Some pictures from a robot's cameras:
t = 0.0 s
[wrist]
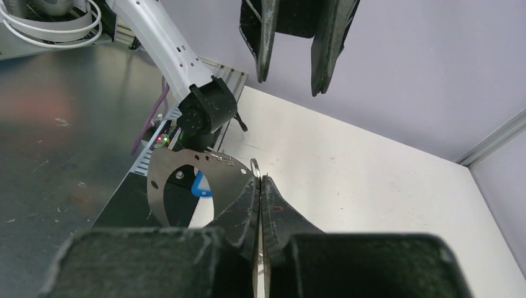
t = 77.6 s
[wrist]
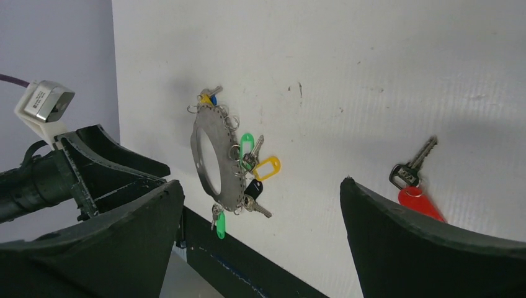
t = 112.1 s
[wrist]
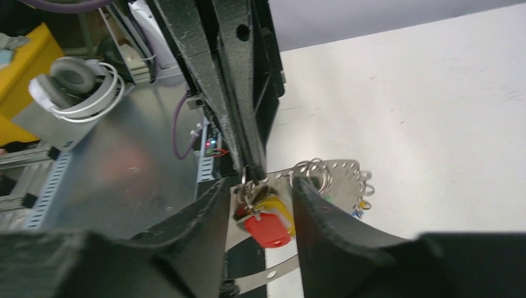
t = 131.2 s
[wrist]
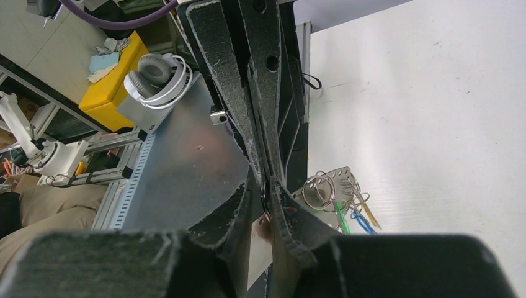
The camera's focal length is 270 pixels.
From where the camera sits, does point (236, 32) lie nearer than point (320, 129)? yes
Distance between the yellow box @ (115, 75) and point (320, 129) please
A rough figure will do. Straight line: 230 centimeters.
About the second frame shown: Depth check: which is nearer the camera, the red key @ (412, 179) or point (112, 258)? Closer: point (112, 258)
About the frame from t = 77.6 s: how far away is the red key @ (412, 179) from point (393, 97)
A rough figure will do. About 7 centimeters, straight-line.
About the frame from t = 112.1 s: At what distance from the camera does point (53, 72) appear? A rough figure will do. It's roughly 68 centimeters from the lens.
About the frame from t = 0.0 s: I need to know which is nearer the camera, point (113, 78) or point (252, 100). Point (113, 78) is nearer.
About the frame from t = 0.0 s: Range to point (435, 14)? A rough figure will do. 57 centimeters or so.
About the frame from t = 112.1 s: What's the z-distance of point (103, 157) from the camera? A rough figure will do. Roughly 61 centimeters from the viewpoint.
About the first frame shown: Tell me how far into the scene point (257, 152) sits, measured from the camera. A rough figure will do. Point (257, 152) sits about 57 centimeters away.
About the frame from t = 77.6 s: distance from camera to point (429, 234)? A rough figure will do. Its depth is about 7 centimeters.
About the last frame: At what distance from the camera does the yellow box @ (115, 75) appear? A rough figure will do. The camera is 227 centimeters from the yellow box @ (115, 75).
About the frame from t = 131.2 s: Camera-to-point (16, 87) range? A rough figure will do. About 213 centimeters from the camera.
